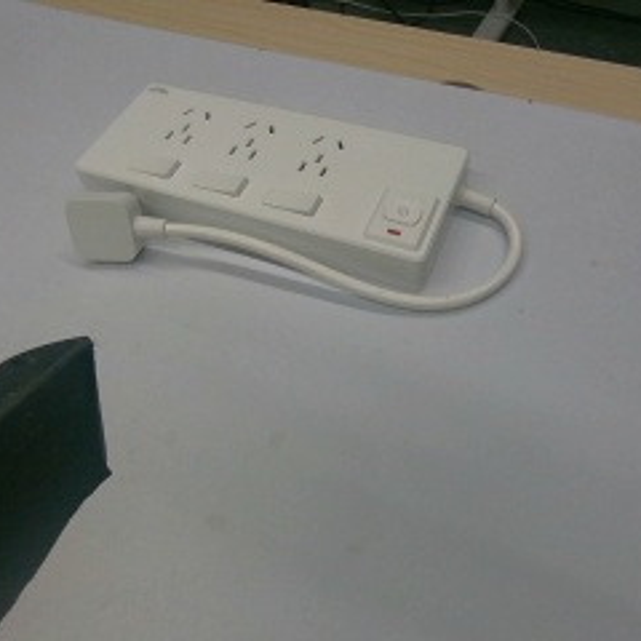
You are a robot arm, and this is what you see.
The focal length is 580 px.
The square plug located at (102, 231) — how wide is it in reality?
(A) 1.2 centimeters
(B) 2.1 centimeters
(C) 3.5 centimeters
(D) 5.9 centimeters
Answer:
C
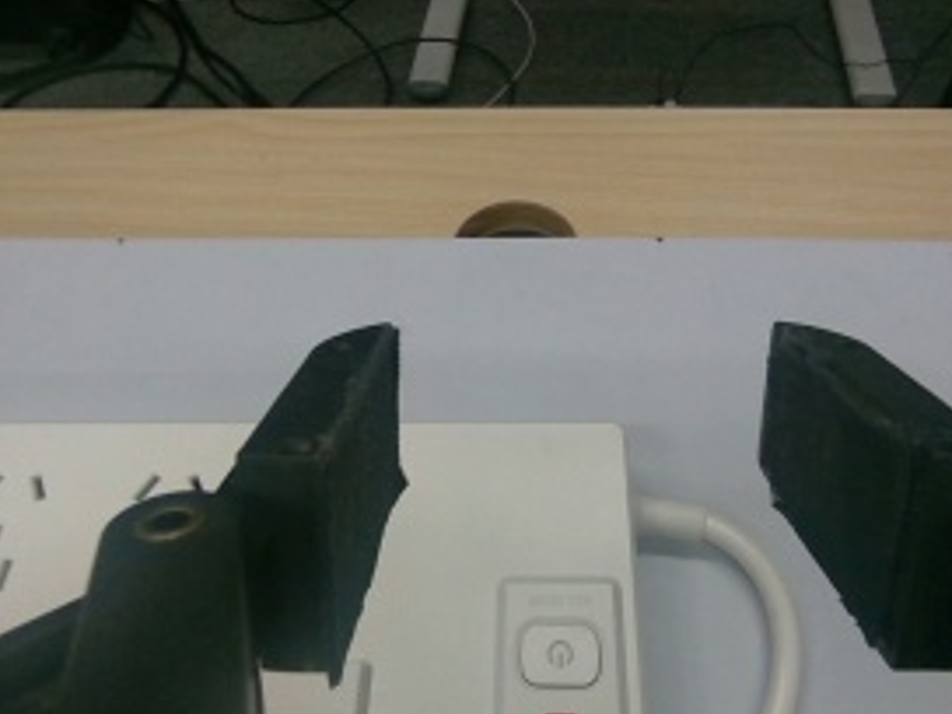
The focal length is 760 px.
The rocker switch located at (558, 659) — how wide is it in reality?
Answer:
1.8 centimeters.
